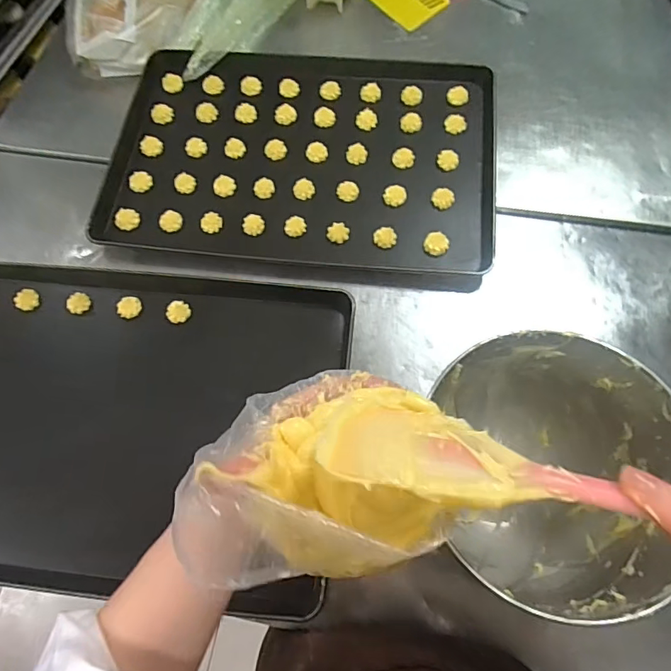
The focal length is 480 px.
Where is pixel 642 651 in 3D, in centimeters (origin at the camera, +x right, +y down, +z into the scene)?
(32.6, 33.5, 50.7)

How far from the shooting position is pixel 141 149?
0.787 metres

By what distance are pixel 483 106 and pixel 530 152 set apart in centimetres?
11.0

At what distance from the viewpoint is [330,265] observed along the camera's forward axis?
0.702 metres

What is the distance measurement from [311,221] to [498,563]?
512mm

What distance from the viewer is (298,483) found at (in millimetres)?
252

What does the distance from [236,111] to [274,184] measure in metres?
0.169

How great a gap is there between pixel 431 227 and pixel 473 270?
0.301 ft

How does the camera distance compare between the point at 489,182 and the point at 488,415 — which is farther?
the point at 489,182

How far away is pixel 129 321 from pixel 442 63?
2.225 feet

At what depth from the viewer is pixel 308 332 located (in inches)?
26.22

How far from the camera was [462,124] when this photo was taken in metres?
0.772

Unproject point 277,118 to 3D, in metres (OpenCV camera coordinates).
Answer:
(-0.097, -0.363, 0.799)

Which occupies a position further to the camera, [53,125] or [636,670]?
[53,125]

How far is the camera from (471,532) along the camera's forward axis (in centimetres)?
53.4

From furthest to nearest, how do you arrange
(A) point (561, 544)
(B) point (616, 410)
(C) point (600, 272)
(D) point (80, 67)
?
(D) point (80, 67) → (C) point (600, 272) → (A) point (561, 544) → (B) point (616, 410)

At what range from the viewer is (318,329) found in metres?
0.665

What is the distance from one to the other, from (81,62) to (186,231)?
0.432 metres

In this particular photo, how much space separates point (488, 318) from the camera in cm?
66.0

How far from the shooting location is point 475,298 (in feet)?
2.207

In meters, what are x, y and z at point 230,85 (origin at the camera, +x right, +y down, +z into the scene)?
(-0.184, -0.436, 0.831)

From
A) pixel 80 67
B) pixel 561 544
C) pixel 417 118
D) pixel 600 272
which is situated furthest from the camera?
pixel 80 67

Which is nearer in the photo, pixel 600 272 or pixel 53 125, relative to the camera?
pixel 600 272
